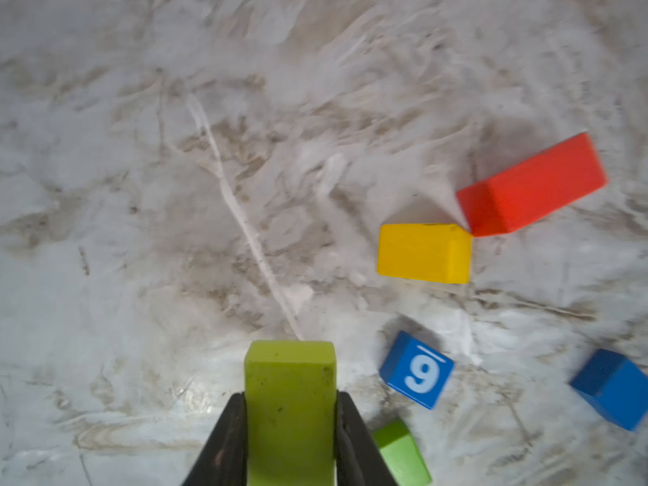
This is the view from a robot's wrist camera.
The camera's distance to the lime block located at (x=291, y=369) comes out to 3 inches.
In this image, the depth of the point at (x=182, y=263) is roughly 6 inches.
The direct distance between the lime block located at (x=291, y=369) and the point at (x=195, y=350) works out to 4 inches.
